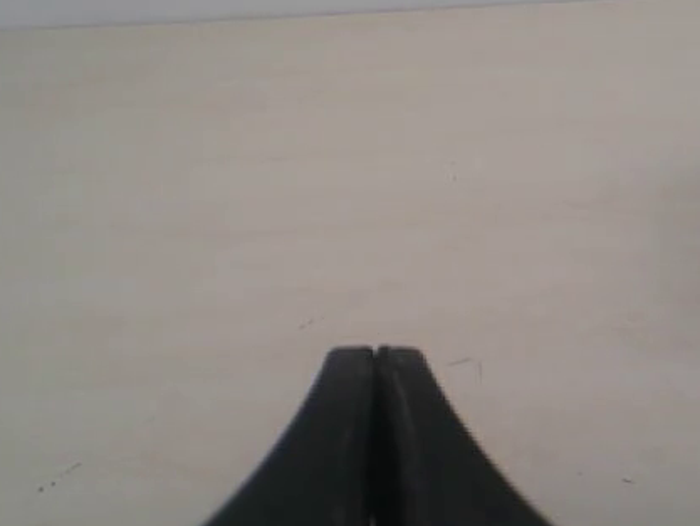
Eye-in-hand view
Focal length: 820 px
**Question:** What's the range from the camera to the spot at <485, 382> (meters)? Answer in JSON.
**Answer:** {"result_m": 0.350}

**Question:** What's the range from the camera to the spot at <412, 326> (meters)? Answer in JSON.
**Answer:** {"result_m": 0.377}

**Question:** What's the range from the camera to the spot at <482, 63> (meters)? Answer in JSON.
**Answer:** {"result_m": 0.567}

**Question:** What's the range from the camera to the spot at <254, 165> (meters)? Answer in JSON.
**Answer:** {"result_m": 0.483}

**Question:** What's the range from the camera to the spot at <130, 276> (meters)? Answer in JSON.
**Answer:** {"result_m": 0.414}

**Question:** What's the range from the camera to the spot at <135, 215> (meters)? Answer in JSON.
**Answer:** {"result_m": 0.453}

